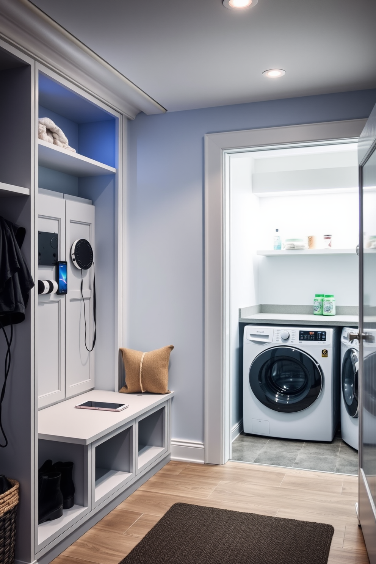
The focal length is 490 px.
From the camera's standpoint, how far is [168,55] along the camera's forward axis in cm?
245

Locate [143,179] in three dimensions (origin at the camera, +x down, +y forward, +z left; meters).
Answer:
(-0.70, 3.38, 0.30)

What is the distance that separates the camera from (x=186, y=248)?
3.29 m

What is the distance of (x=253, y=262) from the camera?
14.6ft

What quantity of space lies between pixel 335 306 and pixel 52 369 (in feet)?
8.49

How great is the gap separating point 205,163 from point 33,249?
148 centimetres

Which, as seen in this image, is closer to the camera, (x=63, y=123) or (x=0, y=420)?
(x=0, y=420)

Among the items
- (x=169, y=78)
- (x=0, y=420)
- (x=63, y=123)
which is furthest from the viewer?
(x=63, y=123)

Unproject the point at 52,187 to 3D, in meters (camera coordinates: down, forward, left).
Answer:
(-0.60, 3.10, 0.86)

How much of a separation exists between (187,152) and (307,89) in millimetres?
849

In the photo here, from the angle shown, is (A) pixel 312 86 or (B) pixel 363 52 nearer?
(B) pixel 363 52

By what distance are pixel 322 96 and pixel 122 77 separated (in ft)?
3.95

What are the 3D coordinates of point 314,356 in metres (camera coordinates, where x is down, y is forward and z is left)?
(0.56, 3.71, -0.95)

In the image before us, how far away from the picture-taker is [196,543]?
7.40 ft

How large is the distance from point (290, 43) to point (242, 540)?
2.33 meters

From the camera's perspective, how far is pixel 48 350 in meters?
2.82

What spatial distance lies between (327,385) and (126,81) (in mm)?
2525

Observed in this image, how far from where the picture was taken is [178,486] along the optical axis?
288cm

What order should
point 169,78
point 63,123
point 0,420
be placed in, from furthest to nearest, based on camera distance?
point 63,123, point 169,78, point 0,420

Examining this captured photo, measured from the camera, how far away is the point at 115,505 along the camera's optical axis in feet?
8.61

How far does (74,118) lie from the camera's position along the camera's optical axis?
326cm

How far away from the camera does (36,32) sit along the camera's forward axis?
2166mm

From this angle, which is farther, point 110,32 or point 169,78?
point 169,78
